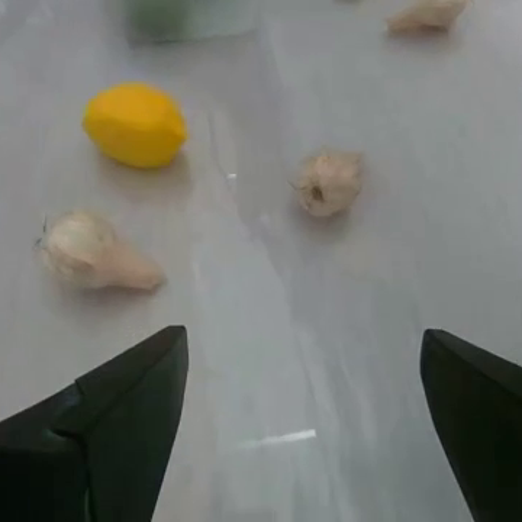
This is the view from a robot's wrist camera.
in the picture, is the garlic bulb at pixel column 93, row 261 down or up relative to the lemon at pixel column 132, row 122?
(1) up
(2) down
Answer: 2
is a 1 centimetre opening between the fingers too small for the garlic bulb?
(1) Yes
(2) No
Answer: 1
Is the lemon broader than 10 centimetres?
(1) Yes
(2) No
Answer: 2
